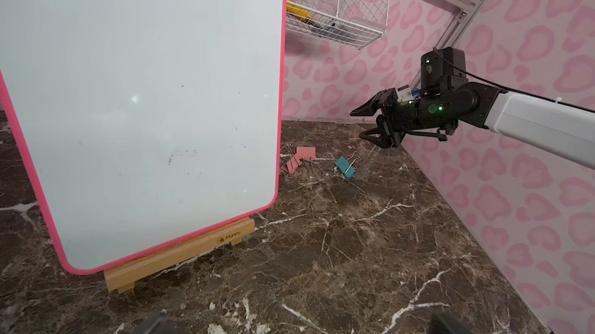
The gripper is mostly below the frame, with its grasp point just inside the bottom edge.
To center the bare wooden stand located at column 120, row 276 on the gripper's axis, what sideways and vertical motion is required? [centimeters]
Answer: Left 20.4 centimeters, down 14.8 centimeters.
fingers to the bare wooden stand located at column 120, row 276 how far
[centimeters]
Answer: 29.9 centimeters.
